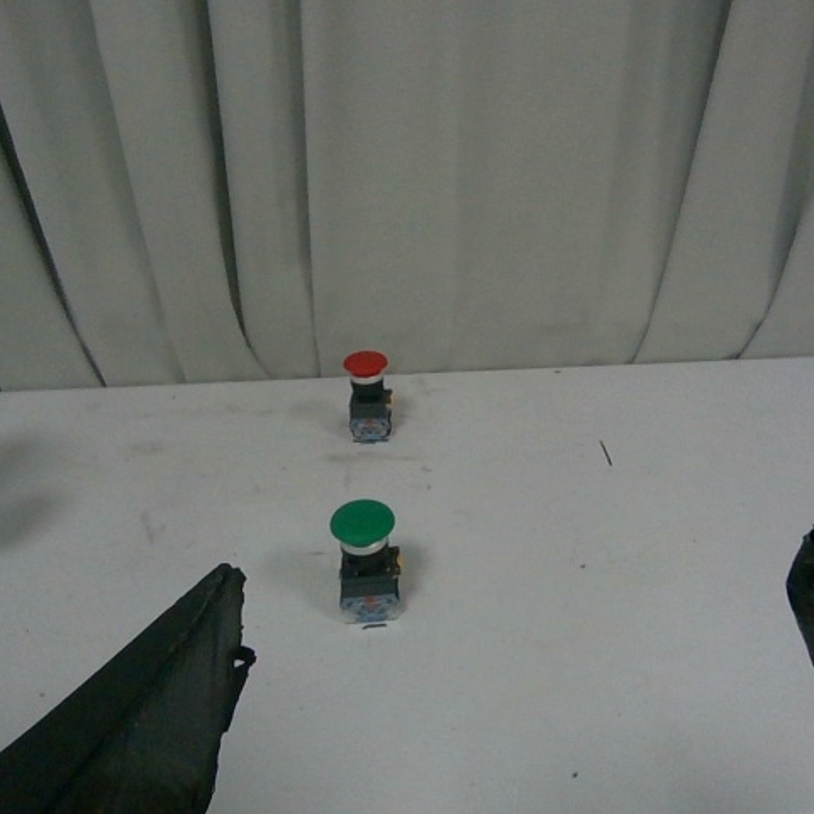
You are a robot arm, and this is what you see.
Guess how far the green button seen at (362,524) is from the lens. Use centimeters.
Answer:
Maybe 39.8 centimeters.
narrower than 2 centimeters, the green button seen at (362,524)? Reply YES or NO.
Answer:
NO
